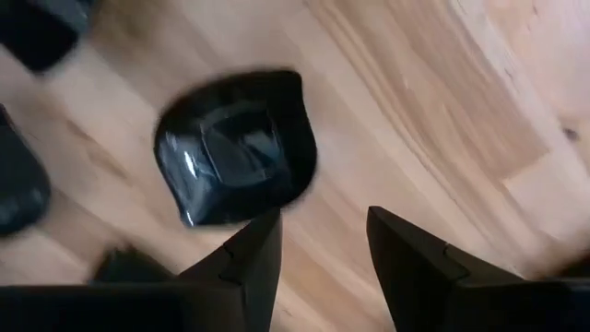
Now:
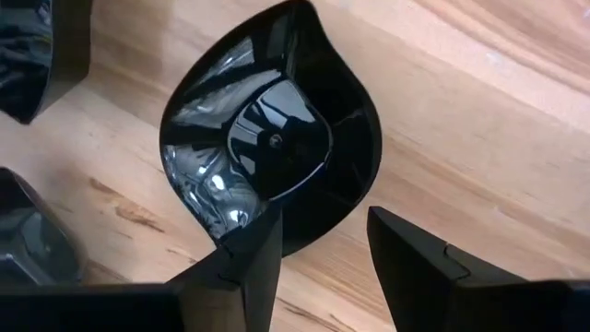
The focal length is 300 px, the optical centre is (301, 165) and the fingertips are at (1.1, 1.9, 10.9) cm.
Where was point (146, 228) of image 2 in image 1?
[111, 172]
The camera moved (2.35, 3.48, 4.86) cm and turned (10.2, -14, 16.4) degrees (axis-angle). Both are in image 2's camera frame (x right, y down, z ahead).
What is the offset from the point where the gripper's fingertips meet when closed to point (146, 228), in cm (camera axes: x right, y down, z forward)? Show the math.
In image 1: (111, 172)
Lens distortion: small
With the camera's turn undone = (111, 172) rotated by (-10.2, 14, -16.4) degrees = (212, 262)
Shift in x = 212 - 146 = 66 px
Pixels from centre = 212 - 301 = -89 px
Depth = (focal length × move right - pixels from centre × move ahead) / shift = (300 × 2.35 - (-89) × 4.86) / 66 = (705 - (-432.54)) / 66 = 1137.54 / 66 = 17.2 cm
Right of the camera = (x - centre x) × depth / focal length = (146 - 301) × 17.2 / 300 = -8.9 cm
Down from the camera = (y - centre y) × depth / focal length = (228 - 165) × 17.2 / 300 = 3.6 cm
Offset = (right, down, depth) - fingertips = (-8.9, 3.6, 17.2) - (1.1, 1.9, 10.9) = (-10.0, 1.7, 6.3) cm
Would the fingertips close on that exact spot? no
